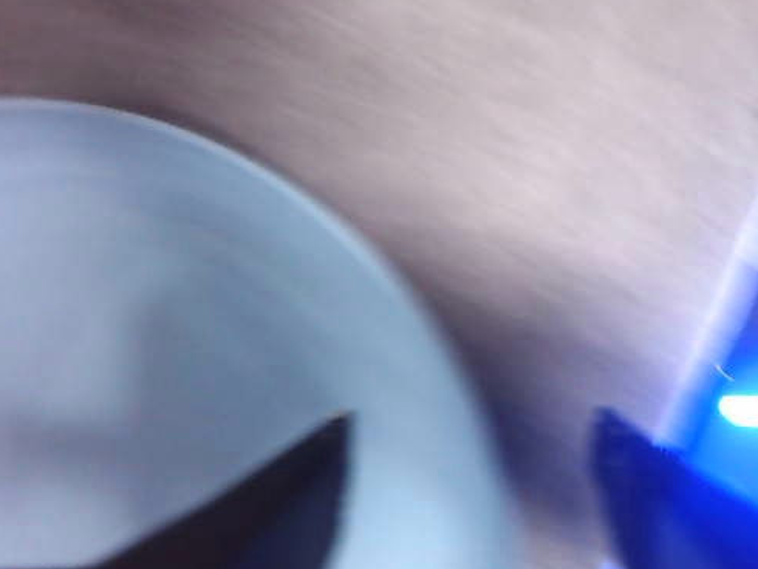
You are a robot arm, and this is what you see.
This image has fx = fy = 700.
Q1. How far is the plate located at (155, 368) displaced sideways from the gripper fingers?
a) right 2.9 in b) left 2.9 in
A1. b) left 2.9 in

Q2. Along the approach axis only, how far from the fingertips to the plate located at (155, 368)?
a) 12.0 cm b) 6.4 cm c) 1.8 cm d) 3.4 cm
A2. d) 3.4 cm

